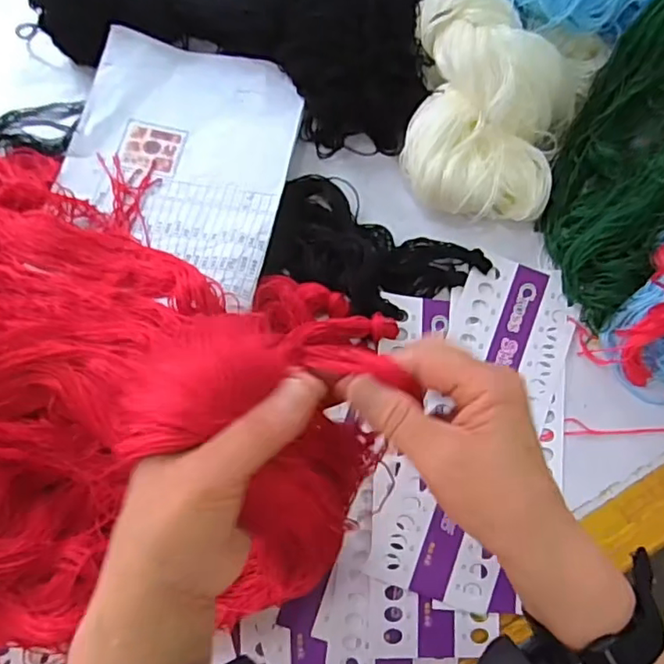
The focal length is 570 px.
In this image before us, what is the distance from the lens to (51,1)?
47.8cm

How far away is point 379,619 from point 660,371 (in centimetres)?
25.8

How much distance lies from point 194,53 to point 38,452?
1.025 feet

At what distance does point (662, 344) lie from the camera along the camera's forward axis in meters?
0.37

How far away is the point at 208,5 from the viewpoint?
46.7cm

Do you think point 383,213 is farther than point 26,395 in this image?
Yes

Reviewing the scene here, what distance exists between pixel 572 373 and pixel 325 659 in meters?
0.26

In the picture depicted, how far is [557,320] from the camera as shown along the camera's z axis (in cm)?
40.4

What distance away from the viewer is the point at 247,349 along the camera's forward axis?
24.8cm

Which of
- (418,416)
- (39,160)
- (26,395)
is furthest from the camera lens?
(39,160)

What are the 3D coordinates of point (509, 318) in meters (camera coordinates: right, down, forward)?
(0.130, -0.006, 0.406)

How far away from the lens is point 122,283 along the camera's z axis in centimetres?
39.5

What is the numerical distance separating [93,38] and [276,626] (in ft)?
1.43

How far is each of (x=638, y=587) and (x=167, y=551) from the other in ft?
0.69

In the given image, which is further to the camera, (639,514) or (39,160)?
(39,160)

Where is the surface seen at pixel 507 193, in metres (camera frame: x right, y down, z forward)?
(0.128, -0.094, 0.416)

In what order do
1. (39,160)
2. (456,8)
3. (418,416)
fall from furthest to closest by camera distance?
(39,160) → (456,8) → (418,416)

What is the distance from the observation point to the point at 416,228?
16.95 inches

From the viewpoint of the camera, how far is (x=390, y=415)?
0.24 m

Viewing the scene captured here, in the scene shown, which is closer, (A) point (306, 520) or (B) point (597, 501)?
(A) point (306, 520)

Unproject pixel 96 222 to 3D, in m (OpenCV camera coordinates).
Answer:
(-0.151, -0.066, 0.417)

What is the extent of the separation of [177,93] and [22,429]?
0.867 ft

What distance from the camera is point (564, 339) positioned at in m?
0.40
